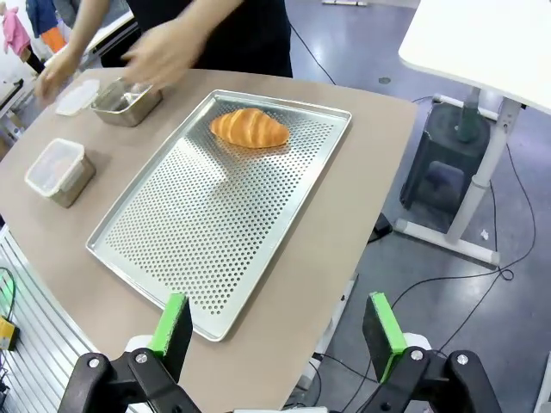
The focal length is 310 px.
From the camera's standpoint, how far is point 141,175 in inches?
20.68

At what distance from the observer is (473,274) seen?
1124 mm

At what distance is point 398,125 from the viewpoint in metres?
0.474

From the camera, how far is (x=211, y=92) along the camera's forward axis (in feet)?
2.002

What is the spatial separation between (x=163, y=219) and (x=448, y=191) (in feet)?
4.414

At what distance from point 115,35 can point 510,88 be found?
183.2 cm

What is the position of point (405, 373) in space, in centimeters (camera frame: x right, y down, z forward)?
(3.9, 4.9, 8.1)

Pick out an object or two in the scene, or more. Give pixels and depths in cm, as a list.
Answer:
- golden croissant [250, 127]: 47.7 cm
- perforated metal tray [214, 224]: 44.1 cm

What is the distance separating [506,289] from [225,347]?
4.176 ft

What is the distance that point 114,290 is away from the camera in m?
0.417

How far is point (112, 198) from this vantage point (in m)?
0.523

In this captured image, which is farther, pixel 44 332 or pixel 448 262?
pixel 448 262

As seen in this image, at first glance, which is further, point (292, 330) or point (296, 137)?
point (296, 137)

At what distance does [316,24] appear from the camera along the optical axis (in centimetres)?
256.9

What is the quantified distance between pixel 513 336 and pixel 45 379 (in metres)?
1.569

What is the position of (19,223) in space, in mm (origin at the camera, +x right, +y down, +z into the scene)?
(-625, 26, 570)

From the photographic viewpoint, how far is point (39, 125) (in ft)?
2.732
